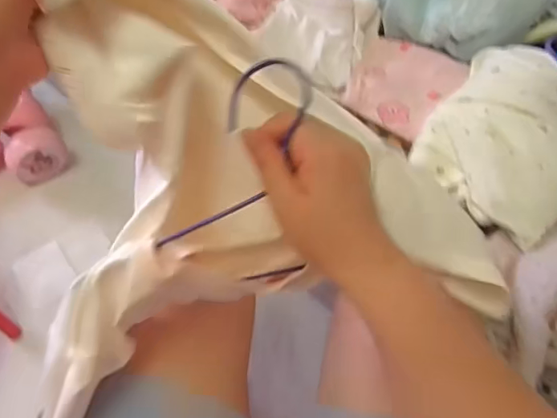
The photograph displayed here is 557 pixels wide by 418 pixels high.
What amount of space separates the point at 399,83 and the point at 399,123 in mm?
70

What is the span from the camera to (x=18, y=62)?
0.870ft

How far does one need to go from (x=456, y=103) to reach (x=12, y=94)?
48.0 cm

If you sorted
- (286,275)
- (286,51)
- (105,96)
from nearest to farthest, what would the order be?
(105,96) < (286,275) < (286,51)

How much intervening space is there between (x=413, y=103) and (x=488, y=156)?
0.142 m

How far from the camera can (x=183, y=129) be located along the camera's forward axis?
320 mm

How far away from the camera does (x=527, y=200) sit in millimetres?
525

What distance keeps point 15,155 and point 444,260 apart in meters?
0.850

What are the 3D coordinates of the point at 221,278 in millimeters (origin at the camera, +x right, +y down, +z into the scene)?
(-45, 54, 395)

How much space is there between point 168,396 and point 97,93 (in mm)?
242

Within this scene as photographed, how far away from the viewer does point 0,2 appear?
0.807 ft

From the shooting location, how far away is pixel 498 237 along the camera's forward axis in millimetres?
560

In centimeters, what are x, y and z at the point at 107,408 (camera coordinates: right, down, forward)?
(-13.5, 15.7, 40.2)

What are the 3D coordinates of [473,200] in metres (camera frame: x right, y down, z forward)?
(0.204, -0.009, 0.544)

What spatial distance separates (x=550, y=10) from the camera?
775mm

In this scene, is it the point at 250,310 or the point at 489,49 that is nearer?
the point at 250,310

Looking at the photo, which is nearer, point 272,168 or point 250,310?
point 272,168

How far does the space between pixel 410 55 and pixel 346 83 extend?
0.112 meters

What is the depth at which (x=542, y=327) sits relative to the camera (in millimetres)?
492

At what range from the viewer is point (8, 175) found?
98.4cm

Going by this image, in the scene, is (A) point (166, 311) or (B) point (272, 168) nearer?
(B) point (272, 168)

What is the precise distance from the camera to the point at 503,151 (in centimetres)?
53.8

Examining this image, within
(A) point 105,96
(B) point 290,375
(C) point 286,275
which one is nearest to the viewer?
(A) point 105,96
